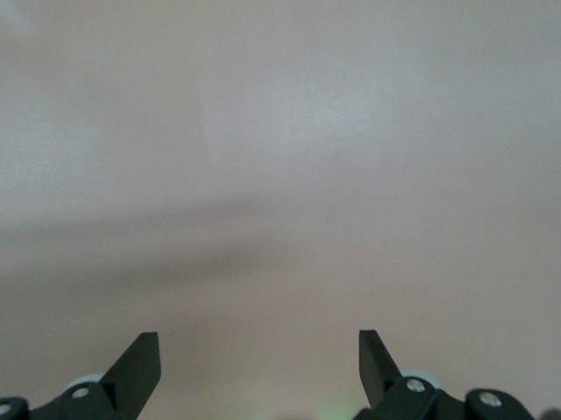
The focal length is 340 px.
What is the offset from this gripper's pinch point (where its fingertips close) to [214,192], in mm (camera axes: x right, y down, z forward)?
(-115, -95, 460)

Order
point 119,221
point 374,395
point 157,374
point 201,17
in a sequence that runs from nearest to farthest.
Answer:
point 374,395, point 157,374, point 201,17, point 119,221

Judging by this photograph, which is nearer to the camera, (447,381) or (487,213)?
(487,213)

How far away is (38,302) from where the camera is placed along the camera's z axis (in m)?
0.654

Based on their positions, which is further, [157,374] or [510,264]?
[510,264]

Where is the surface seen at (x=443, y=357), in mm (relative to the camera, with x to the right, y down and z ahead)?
(332, 303, 697)

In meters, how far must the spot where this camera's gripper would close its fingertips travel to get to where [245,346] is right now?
0.561

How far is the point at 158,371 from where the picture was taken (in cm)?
15.7

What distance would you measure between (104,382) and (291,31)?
594 mm

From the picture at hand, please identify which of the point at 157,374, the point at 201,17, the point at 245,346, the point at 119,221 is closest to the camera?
the point at 157,374

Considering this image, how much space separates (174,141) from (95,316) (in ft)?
1.248

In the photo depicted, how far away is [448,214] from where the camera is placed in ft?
2.110

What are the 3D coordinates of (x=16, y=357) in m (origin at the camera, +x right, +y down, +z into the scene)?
(-0.534, 0.293, 0.674)

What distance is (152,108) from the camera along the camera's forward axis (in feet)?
1.946

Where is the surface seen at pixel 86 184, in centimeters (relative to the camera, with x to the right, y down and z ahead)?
(-35.8, -5.0, 61.5)

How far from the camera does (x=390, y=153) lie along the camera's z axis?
62.0 centimetres

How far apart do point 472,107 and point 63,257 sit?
0.806 metres

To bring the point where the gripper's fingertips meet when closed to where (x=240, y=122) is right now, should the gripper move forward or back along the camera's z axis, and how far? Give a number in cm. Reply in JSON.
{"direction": "forward", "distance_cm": 43.8}

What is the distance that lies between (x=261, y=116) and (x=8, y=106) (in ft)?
1.449

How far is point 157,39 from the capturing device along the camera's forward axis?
57.2cm

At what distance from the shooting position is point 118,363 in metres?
0.126

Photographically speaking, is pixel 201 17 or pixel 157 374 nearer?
pixel 157 374

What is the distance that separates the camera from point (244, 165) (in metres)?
0.617

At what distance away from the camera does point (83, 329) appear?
66.6 cm

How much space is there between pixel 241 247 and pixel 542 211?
579 millimetres

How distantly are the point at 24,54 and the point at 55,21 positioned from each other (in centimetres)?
7.8

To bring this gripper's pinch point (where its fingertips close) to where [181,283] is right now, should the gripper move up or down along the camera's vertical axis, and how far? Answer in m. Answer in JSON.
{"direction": "down", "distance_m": 0.081}
